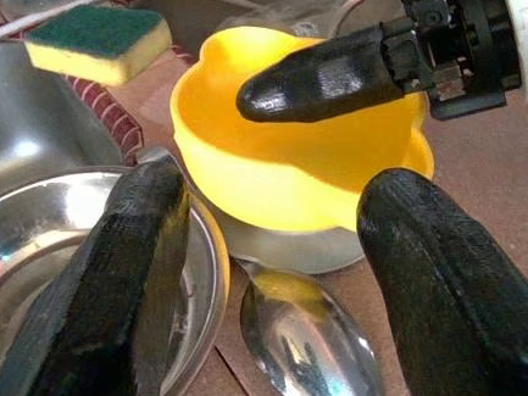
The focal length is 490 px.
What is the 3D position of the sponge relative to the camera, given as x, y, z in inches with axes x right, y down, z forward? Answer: -4.0, -3.4, 14.7
